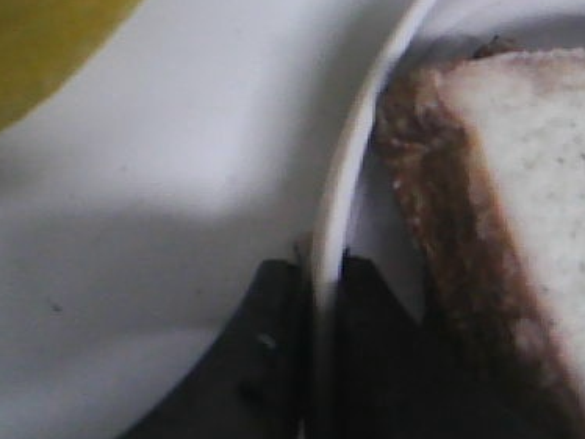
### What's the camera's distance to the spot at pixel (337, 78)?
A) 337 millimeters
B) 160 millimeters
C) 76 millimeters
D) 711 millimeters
B)

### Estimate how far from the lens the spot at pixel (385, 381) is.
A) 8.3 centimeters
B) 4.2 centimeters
A)

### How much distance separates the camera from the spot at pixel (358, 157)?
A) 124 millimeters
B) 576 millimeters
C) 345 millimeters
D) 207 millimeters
A)

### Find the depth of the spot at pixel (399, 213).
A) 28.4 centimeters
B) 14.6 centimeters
B)

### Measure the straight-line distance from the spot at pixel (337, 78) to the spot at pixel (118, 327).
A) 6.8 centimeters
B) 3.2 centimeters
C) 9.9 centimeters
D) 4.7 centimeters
A)

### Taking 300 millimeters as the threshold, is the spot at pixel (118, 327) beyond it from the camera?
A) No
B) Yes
A)

